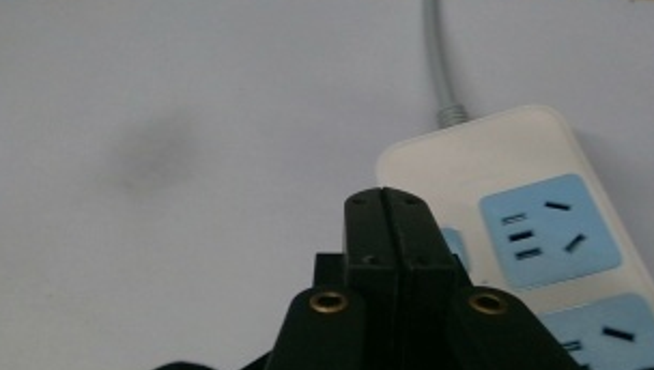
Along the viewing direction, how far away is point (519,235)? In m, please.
0.149 meters
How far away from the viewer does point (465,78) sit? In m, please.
0.220 meters
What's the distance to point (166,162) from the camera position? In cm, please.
24.9 centimeters
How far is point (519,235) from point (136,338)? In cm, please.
16.2 centimeters
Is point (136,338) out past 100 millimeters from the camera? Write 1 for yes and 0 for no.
1
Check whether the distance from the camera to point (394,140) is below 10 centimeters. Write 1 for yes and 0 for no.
0
